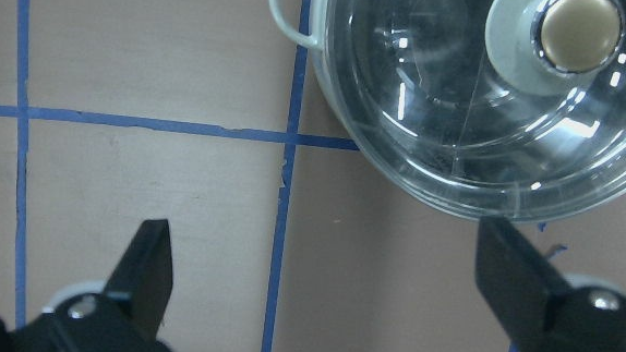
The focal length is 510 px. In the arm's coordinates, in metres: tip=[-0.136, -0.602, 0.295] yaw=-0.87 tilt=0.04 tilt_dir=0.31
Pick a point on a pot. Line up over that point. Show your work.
Pot: at (452, 44)
Going straight down, the gripper lands at: (301, 96)
Offset right in the picture ≈ 0.112 m
Offset up in the picture ≈ 0.046 m
Picture right, in the arm's axes = (cos(yaw), sin(yaw)) = (cos(-0.87), sin(-0.87)) = (0.645, -0.764)
Picture up, in the arm's axes = (-sin(yaw), cos(yaw)) = (0.764, 0.645)
Move = offset right × picture right + offset up × picture up = 0.112 × (0.645, -0.764) + 0.046 × (0.764, 0.645) = (0.107, -0.056) m
Goal = tip + move = (-0.136, -0.602) + (0.107, -0.056) = (-0.029, -0.658) m
Distance to move = √(0.107² + (-0.056)²) = 0.121 m
Already lined up (within 0.02 m)? 0.121 ≥ 0.02, so no
